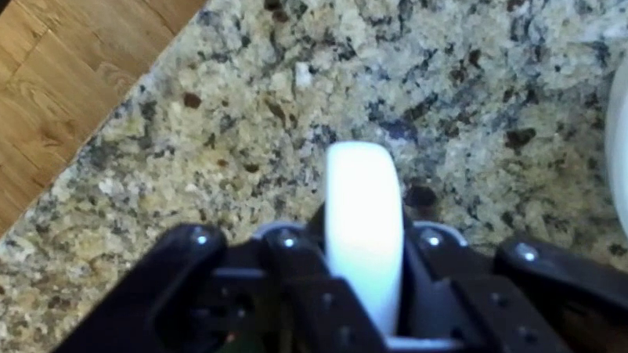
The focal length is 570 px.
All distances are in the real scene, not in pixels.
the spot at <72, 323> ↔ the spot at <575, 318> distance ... 24.9 centimetres
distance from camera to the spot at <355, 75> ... 22.7 centimetres
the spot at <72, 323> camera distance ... 28.9 centimetres
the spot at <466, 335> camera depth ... 10.0 centimetres
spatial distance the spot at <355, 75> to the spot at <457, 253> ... 11.6 centimetres
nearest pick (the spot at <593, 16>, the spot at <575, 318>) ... the spot at <575, 318>
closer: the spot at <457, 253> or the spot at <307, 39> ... the spot at <457, 253>
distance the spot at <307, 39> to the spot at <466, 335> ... 15.0 centimetres
